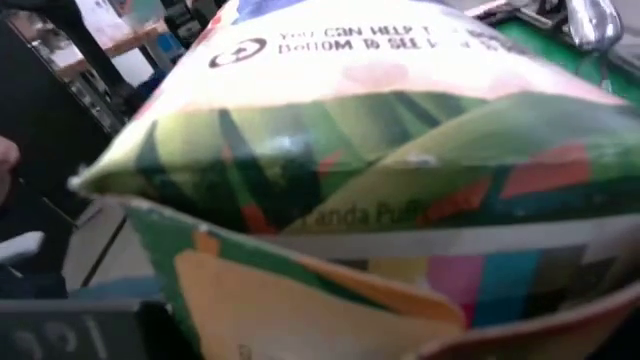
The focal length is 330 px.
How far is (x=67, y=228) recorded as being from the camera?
8.175 feet

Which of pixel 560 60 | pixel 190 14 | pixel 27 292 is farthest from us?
pixel 27 292

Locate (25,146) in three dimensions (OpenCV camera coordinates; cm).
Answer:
(-216.4, -26.4, 234.6)

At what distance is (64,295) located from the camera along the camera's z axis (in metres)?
0.836

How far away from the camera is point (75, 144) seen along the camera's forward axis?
278.8 cm

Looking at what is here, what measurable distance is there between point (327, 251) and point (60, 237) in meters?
3.057

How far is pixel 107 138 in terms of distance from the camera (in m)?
3.171

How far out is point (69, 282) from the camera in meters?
2.097

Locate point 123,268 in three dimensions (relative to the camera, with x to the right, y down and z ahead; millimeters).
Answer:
(-1248, 537, 2026)

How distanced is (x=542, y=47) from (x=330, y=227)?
771mm

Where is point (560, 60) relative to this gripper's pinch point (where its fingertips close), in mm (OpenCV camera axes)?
(416, -238, 468)

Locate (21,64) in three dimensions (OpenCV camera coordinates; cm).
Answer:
(-231.9, -91.1, 248.5)

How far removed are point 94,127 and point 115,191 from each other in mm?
3707

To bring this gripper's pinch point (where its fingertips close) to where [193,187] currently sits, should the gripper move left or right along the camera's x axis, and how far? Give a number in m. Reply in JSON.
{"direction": "left", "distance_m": 0.030}

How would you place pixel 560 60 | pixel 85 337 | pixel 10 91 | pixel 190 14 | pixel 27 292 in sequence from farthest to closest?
pixel 10 91, pixel 27 292, pixel 560 60, pixel 190 14, pixel 85 337

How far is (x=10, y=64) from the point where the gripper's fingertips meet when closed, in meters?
3.389

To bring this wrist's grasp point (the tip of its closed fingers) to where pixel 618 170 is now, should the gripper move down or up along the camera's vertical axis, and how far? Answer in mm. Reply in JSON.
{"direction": "up", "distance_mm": 20}

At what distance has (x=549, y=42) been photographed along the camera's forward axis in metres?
0.637

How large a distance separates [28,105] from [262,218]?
3319mm

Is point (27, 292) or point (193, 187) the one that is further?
point (27, 292)

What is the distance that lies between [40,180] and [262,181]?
315.5 cm

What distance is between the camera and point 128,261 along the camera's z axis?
2.060 metres

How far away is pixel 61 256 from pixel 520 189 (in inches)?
117.47

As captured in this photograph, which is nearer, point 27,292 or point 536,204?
point 536,204

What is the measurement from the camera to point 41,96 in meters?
2.570

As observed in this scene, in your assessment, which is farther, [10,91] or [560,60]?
[10,91]

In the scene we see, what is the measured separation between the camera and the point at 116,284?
960 millimetres
